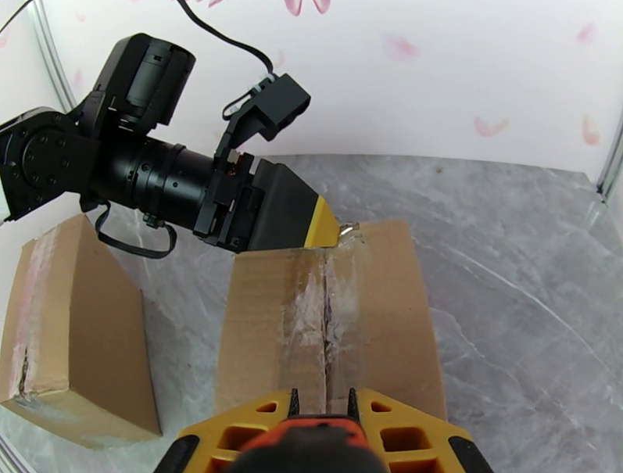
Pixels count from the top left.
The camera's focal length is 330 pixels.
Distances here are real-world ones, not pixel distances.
[INFO] est. distance pixel (587, 234) to pixel (225, 163): 536mm
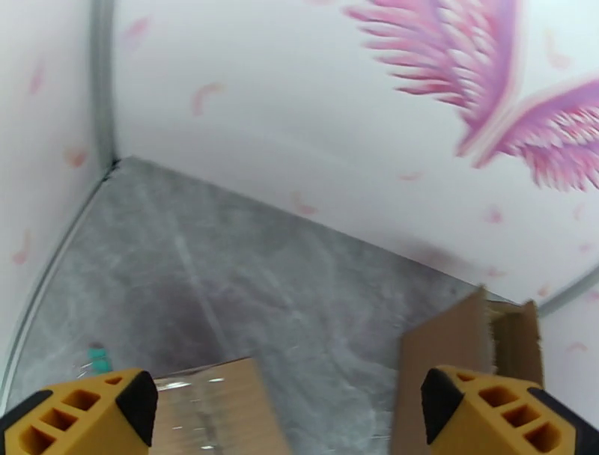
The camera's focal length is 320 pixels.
[INFO] est. distance pixel (384, 58) to pixel (86, 55): 436mm
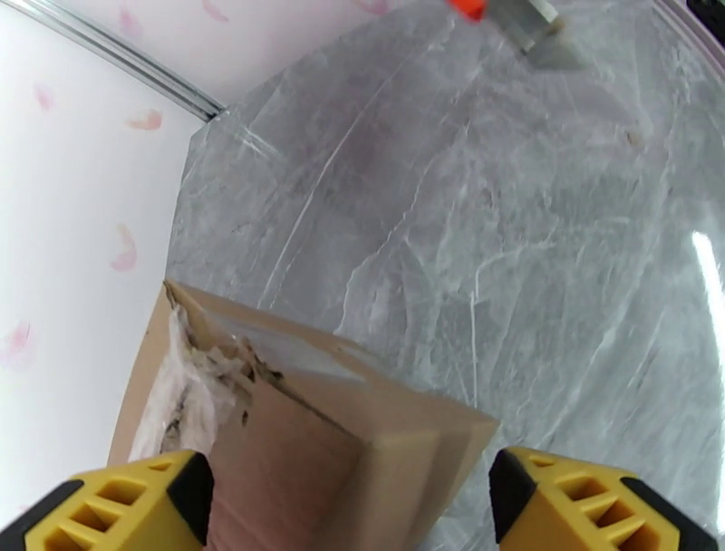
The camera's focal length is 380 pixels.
[INFO] est. distance pixel (344, 341) to pixel (643, 101): 311mm
